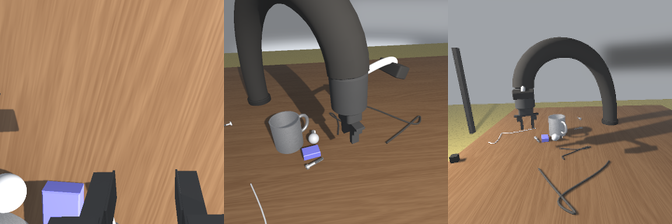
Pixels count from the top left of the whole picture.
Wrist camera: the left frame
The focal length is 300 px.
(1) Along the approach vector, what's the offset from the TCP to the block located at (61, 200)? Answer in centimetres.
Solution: roughly 7.3 centimetres
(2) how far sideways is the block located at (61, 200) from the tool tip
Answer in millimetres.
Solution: 70 millimetres to the left
